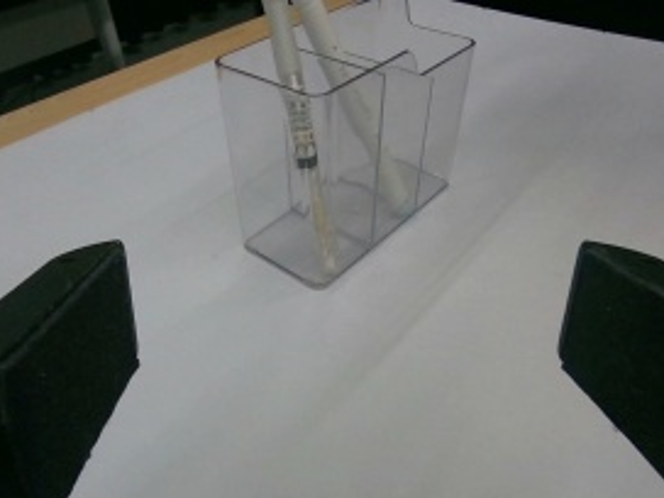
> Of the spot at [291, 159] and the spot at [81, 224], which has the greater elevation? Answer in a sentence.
Of the spot at [291, 159] and the spot at [81, 224], the spot at [291, 159] is higher.
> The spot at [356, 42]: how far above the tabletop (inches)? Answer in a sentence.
The spot at [356, 42] is 3.2 inches above the tabletop.
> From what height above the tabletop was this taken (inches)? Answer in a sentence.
The camera is 7.4 inches above the tabletop.
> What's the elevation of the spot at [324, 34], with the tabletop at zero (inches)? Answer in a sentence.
Measured up from the tabletop, the spot at [324, 34] is at 3.9 inches.
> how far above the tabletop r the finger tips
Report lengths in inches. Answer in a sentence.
The tool tip's height over the tabletop is 4.3 inches.
